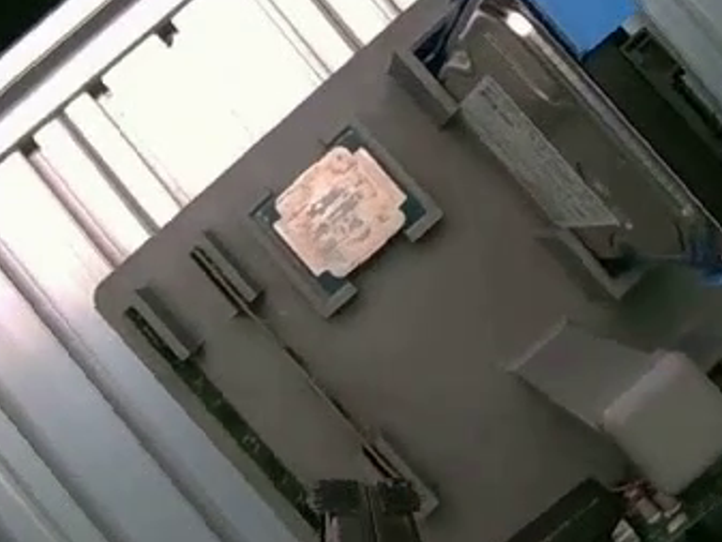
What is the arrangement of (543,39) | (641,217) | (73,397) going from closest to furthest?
1. (543,39)
2. (641,217)
3. (73,397)

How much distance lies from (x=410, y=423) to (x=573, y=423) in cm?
6.8

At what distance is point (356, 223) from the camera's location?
34.4cm

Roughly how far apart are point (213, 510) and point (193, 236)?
0.120m

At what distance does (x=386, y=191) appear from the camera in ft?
1.129

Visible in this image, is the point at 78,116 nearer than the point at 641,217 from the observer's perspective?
No

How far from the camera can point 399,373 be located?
0.359 metres

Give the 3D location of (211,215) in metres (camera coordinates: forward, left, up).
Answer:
(0.356, 0.064, 0.024)

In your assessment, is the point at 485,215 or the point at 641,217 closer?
the point at 641,217

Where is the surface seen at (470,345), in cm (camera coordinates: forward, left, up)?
(35.9, -4.5, -3.1)

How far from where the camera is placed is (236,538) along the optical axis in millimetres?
367

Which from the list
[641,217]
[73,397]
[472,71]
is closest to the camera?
[641,217]

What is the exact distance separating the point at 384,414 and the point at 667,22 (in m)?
0.207

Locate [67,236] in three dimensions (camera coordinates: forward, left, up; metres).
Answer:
(0.363, 0.129, 0.015)

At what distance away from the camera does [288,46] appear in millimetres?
362

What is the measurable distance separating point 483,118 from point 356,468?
155 millimetres

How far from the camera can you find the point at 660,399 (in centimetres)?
22.5

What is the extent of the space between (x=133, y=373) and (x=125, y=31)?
0.150 meters

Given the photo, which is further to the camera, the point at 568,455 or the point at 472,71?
the point at 568,455

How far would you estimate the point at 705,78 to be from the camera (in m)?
0.367

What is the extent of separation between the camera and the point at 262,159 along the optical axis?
356 millimetres

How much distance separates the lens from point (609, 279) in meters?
0.324

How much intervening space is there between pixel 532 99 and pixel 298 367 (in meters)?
0.162
